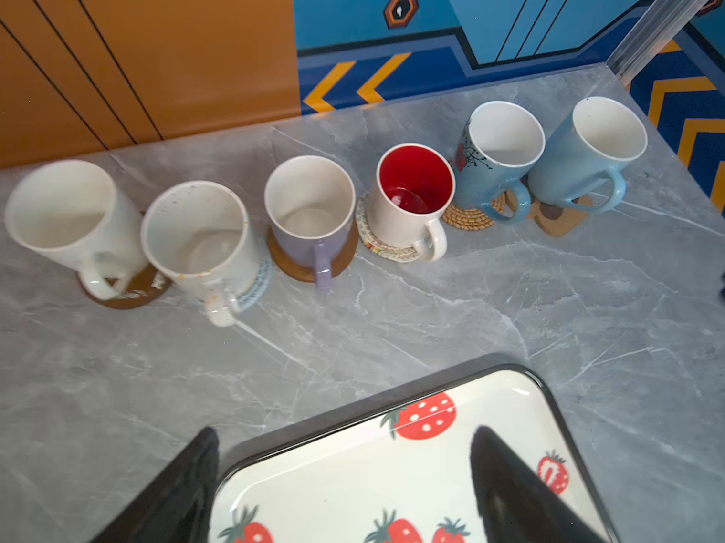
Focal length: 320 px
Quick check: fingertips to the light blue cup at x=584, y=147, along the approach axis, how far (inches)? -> 11.4 inches ahead.
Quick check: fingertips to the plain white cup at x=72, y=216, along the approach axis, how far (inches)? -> 9.4 inches ahead.
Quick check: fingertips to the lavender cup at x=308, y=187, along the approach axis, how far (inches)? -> 11.9 inches ahead.
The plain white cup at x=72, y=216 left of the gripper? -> Yes.
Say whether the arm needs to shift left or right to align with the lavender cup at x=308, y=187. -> Left, judging by the image.
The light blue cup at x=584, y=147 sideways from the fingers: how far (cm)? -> Something like 25.7 centimetres right.
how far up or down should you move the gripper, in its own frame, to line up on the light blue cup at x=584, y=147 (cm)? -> Shift 3.9 centimetres up.
